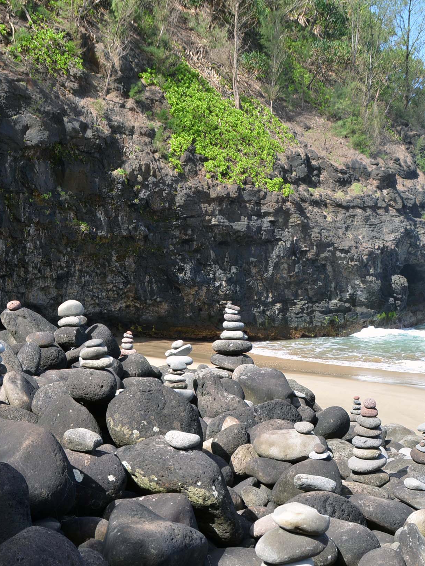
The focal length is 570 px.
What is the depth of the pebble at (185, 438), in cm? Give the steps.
Edges: (164, 436), (200, 443)
True span: about 26.5 cm
Span in pixels = sqrt((200 - 164)^2 + (443 - 436)^2) = 37 px
Distance from the camera = focal length * true span / span in pixels = 570 * 26.5 / 37 = 408.2 cm
